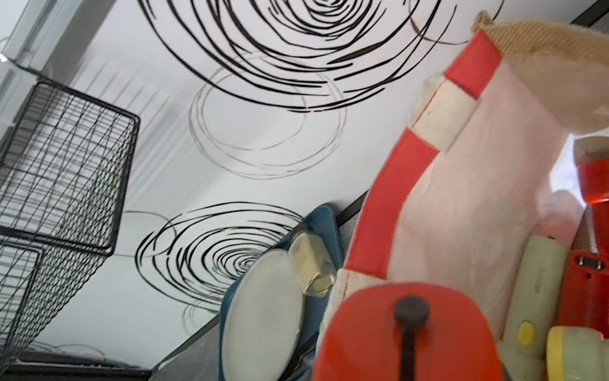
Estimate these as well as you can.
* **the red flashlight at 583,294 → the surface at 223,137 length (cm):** 45
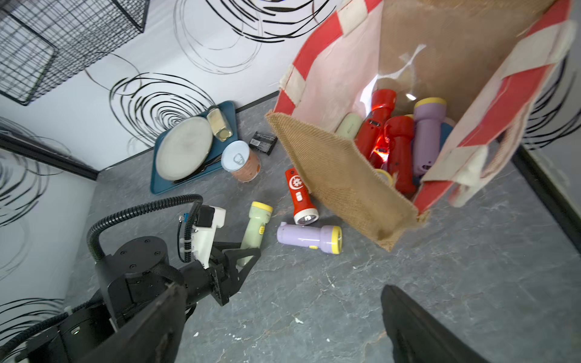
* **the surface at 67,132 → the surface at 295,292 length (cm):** 84
